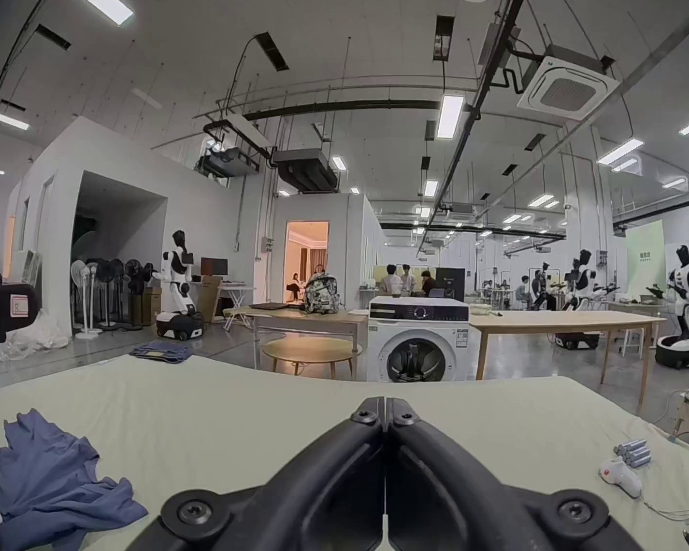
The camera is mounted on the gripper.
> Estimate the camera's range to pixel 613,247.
~4.31 meters.
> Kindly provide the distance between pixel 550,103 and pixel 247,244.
~6.46 meters.
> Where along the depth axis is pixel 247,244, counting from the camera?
~6.37 meters.
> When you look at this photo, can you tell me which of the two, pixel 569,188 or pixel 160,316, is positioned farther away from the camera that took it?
Pixel 569,188.
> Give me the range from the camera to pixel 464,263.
~7.77 meters.
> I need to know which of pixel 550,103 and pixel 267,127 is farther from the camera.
Pixel 267,127.
